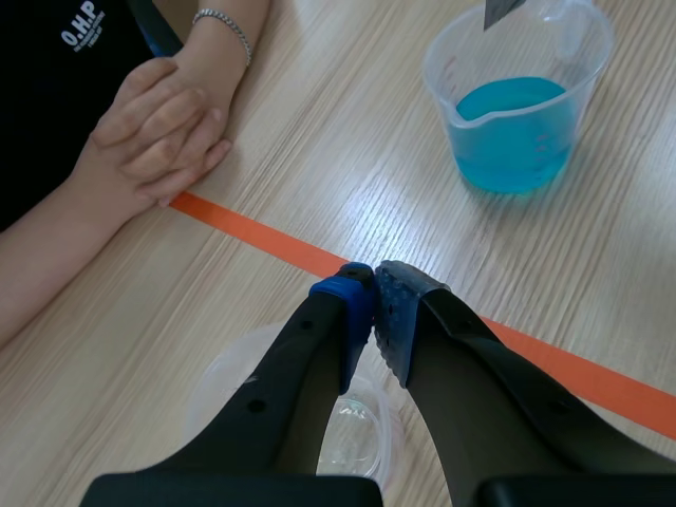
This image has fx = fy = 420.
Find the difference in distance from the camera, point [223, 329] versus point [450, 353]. 22.4 cm
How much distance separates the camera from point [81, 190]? 36.5 cm
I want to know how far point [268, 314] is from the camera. 30.0 cm
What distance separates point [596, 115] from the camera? 28.2 cm
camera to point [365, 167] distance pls 32.9 cm
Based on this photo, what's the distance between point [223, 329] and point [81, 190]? 19.1 cm
